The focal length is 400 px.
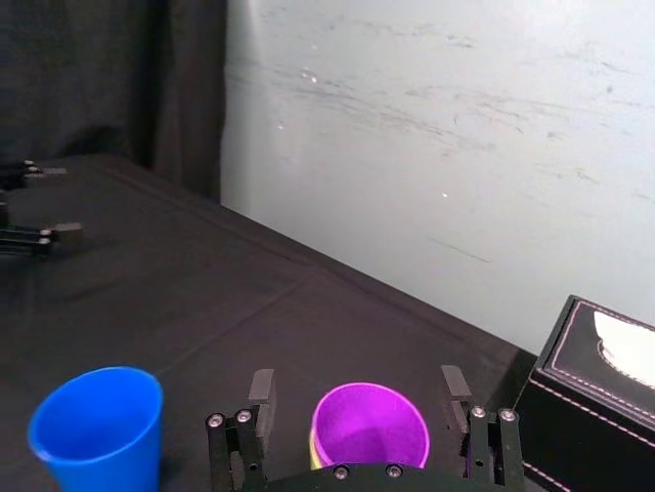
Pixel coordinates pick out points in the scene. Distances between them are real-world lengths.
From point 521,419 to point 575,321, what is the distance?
9.4cm

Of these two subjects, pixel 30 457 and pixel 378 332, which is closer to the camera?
pixel 30 457

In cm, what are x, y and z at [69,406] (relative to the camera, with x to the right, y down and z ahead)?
(-15.5, 9.1, 23.6)

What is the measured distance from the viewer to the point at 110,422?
260 mm

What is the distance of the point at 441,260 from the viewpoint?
0.743 meters

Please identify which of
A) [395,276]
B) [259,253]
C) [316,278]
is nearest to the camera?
[316,278]

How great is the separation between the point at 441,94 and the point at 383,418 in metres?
0.543

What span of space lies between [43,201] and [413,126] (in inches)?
23.62

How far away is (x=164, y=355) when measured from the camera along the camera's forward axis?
1.212 feet

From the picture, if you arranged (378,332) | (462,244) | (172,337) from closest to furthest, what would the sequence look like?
(172,337) → (378,332) → (462,244)

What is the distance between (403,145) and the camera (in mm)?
714

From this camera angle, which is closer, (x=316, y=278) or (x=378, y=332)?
(x=378, y=332)

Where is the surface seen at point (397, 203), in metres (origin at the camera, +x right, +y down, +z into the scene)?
(0.124, -0.092, 0.761)

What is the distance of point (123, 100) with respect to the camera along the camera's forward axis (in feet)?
2.489

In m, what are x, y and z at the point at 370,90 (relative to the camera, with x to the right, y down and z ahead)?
(0.071, -0.289, 0.719)

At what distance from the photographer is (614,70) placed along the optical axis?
1.647ft

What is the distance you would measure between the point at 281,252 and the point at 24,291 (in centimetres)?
29.0

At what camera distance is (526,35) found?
21.54 inches

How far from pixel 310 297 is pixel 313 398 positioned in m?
0.144

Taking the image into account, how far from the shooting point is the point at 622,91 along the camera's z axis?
1.652 feet

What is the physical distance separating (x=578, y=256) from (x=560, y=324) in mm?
342

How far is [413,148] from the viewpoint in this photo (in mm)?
704
